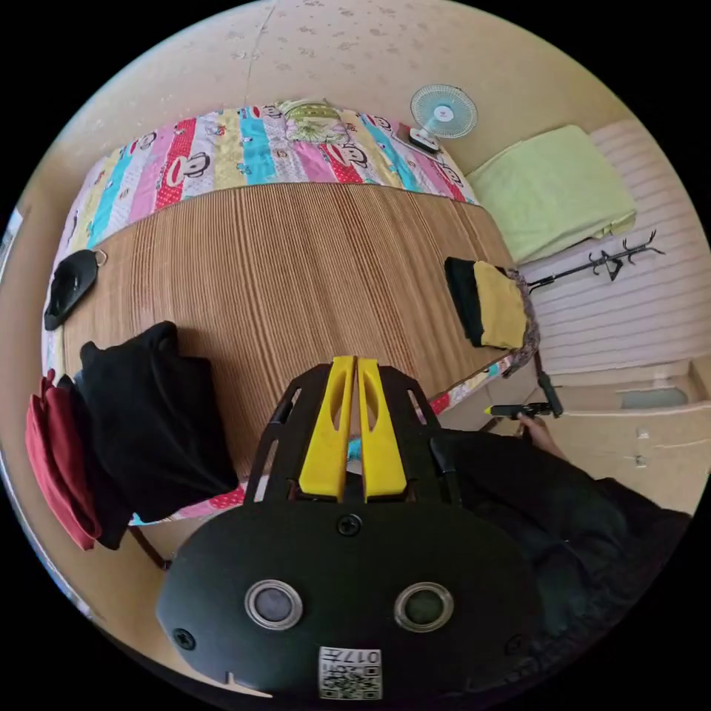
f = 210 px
### the depth at point (470, 317)?
I'd estimate 88.1 centimetres.

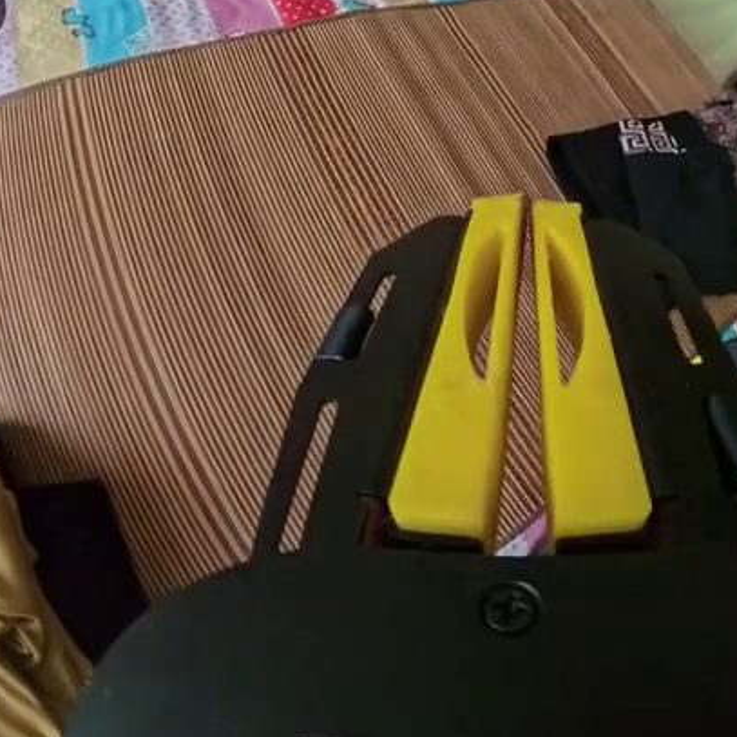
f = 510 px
### the depth at point (216, 163)?
I'd estimate 80.7 centimetres.

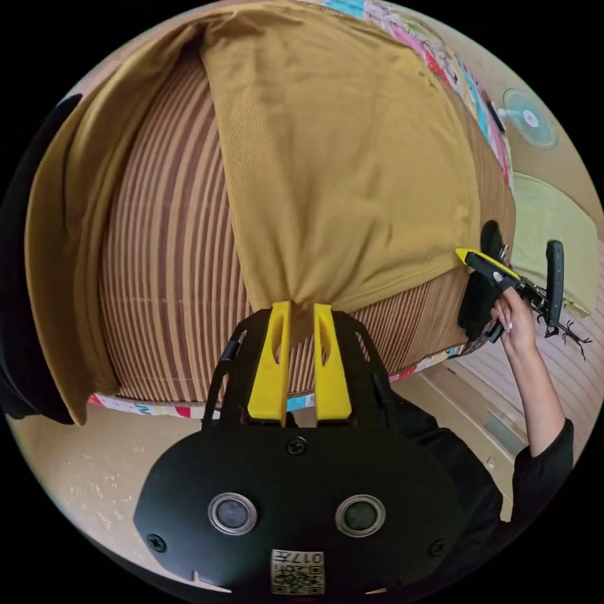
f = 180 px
### the depth at point (259, 246)?
I'd estimate 14.0 centimetres.

